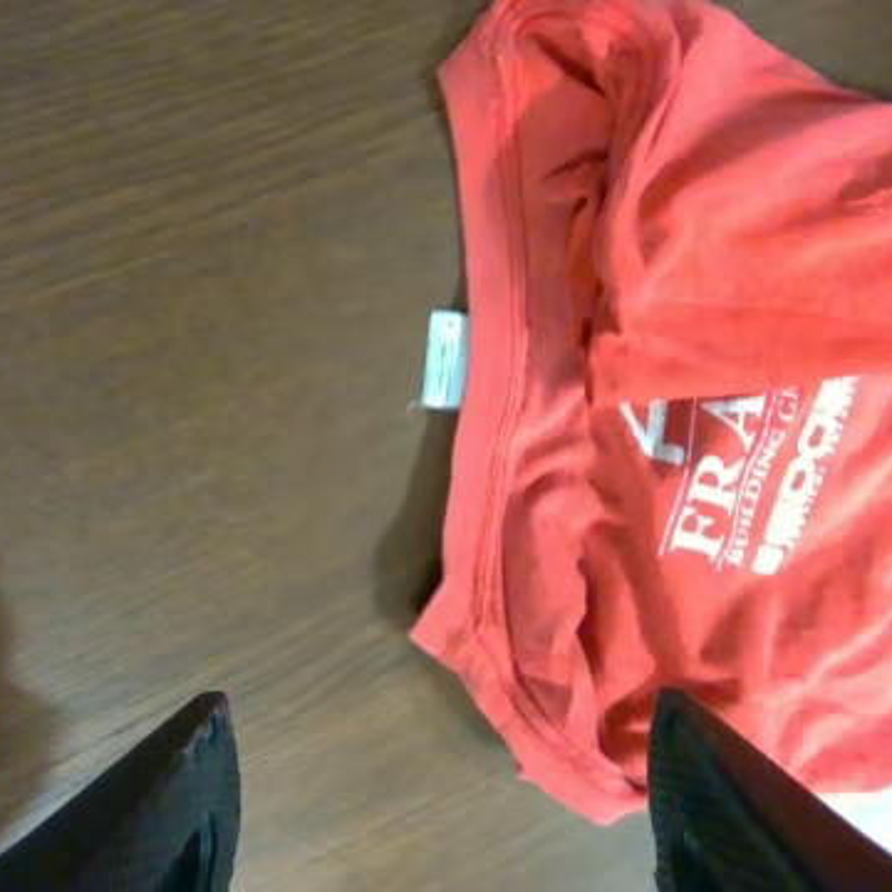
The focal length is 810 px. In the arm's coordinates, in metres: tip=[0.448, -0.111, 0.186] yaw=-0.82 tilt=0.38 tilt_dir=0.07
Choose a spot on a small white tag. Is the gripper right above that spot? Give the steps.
Small white tag: pixel (449, 323)
Where the gripper would land: (311, 452)
Gap right in the image ≈ 0.049 m
Gap up in the image ≈ 0.044 m
Image right, in the arm's axes = (cos(yaw), sin(yaw)) = (cos(-0.82), sin(-0.82)) = (0.682, -0.731)
Image up, in the arm's axes = (-sin(yaw), cos(yaw)) = (0.731, 0.682)
Move = gap right * image right + gap up * image up = 0.049 * (0.682, -0.731) + 0.044 * (0.731, 0.682) = (0.066, -0.006) m
Target = tip + move = (0.448, -0.111) + (0.066, -0.006) = (0.514, -0.117) m
Distance to move = sqrt(0.066^2 + (-0.006)^2) = 0.066 m
Lined up (within 0.02 m)? 0.066 >= 0.02, so no
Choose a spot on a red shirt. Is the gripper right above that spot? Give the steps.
Red shirt: pixel (883, 548)
Where the gripper would land: (311, 452)
Gap right in the image ≈ 0.232 m
Gap up in the image ≈ -0.047 m
Image right, in the arm's axes = (cos(yaw), sin(yaw)) = (cos(-0.82), sin(-0.82)) = (0.682, -0.731)
Image up, in the arm's axes = (-sin(yaw), cos(yaw)) = (0.731, 0.682)
Move = gap right * image right + gap up * image up = 0.232 * (0.682, -0.731) + (-0.047) * (0.731, 0.682) = (0.124, -0.202) m
Target = tip + move = (0.448, -0.111) + (0.124, -0.202) = (0.572, -0.313) m
Distance to move = sqrt(0.124^2 + (-0.202)^2) = 0.237 m
Lined up (within 0.02 m)? 0.237 >= 0.02, so no
